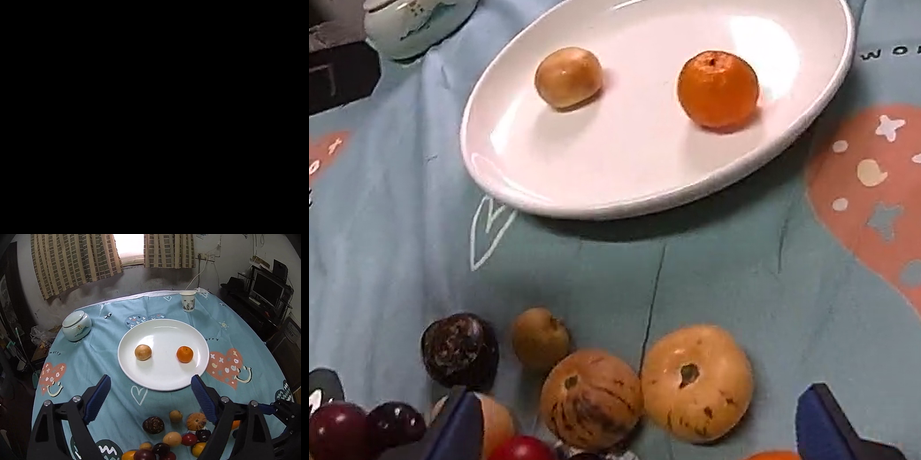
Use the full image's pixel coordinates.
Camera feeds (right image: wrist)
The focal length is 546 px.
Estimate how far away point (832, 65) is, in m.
0.263
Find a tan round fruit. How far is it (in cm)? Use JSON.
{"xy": [569, 77], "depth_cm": 33.5}
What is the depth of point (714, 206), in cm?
26.7
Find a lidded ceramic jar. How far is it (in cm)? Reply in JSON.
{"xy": [418, 2], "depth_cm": 48.6}
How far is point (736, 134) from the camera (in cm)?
28.6
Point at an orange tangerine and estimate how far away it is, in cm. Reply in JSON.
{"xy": [717, 91], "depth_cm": 27.1}
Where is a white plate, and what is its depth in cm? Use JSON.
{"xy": [793, 129], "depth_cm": 23.7}
